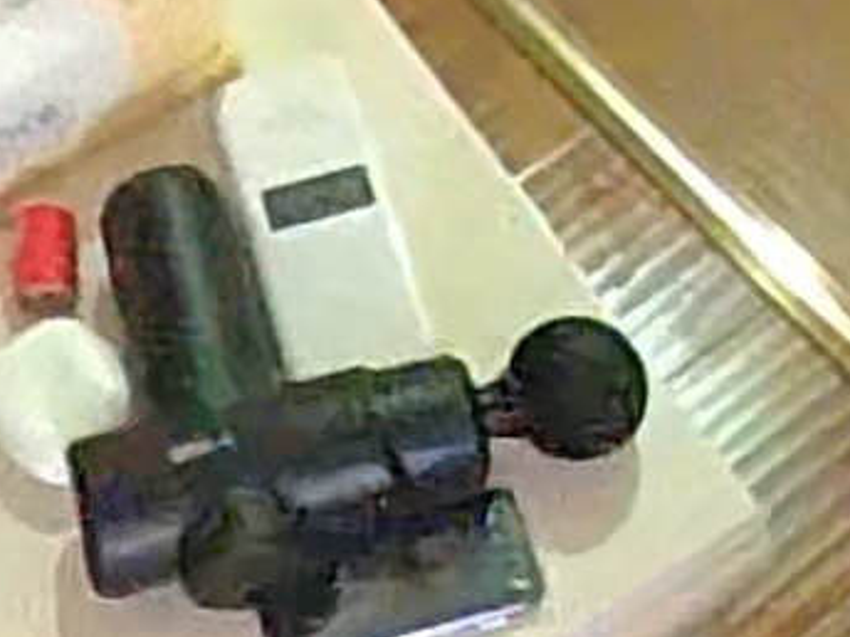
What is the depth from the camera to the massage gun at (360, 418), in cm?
62.3
